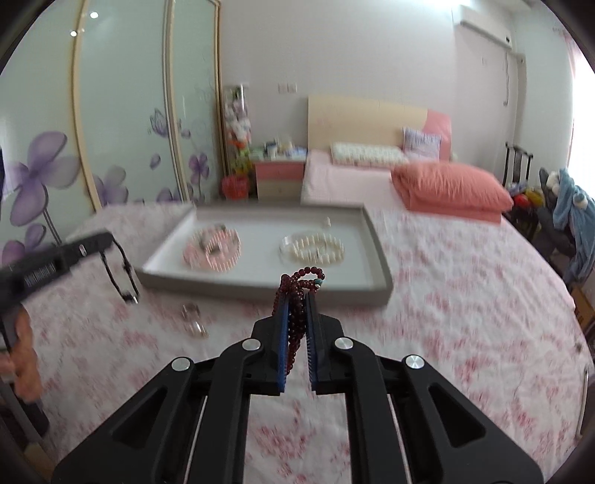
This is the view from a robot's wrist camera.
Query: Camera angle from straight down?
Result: 56°.
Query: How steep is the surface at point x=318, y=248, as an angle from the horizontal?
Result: 5°.
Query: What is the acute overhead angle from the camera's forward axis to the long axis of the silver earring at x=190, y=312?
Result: 32°.
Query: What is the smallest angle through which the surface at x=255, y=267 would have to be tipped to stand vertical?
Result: 89°.
